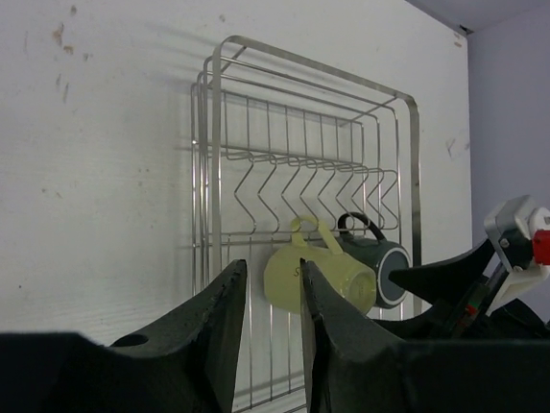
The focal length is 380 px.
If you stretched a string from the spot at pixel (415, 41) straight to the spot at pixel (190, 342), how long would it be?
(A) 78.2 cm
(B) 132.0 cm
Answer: (A) 78.2 cm
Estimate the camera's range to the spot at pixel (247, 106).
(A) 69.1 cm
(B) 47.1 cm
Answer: (B) 47.1 cm
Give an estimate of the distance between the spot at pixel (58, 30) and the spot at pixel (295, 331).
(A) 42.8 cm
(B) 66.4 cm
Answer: (A) 42.8 cm
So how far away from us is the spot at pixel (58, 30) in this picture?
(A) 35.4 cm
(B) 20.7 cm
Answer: (A) 35.4 cm
